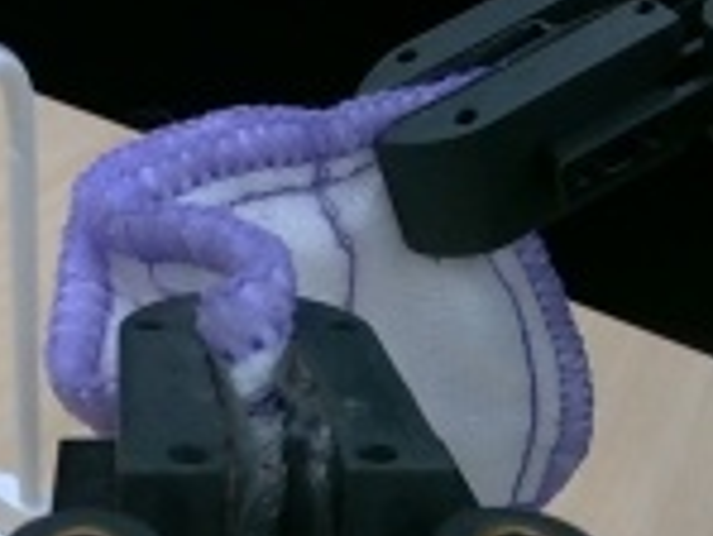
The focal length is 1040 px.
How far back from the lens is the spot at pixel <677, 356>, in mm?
524 mm
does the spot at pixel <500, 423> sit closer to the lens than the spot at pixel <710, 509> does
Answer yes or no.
yes
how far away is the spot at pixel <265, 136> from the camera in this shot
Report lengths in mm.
144 mm
